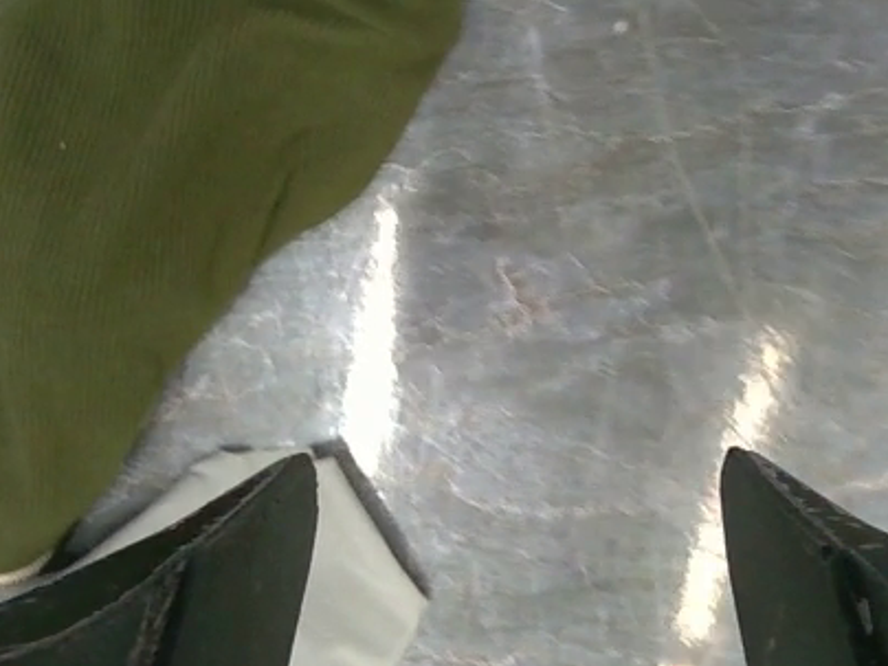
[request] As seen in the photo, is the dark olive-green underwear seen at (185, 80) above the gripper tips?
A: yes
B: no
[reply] A
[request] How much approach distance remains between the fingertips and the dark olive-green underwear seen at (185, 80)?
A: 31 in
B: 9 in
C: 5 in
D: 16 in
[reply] C
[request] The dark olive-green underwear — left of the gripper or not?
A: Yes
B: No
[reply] A
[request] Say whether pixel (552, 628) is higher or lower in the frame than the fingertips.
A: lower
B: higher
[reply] A
